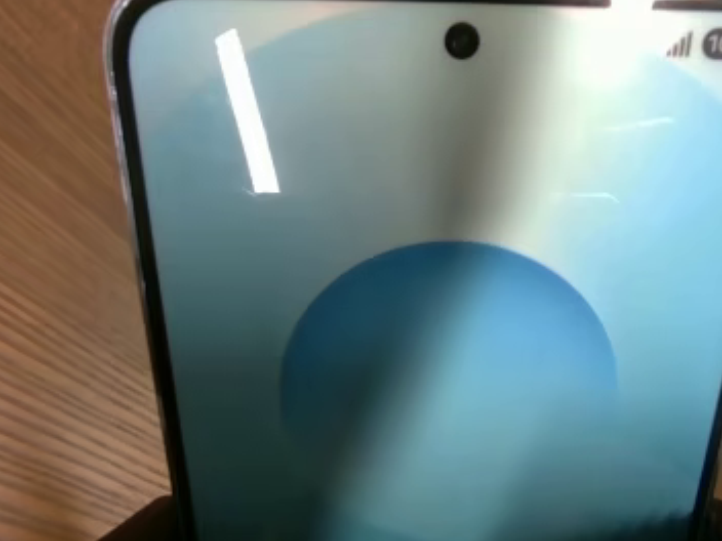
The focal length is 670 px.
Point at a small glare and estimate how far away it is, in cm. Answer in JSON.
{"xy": [226, 42], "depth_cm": 6.7}
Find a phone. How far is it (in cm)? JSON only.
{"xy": [454, 167], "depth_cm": 7.1}
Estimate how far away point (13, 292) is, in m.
0.274
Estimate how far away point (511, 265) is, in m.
0.075
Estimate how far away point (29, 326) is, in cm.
28.8
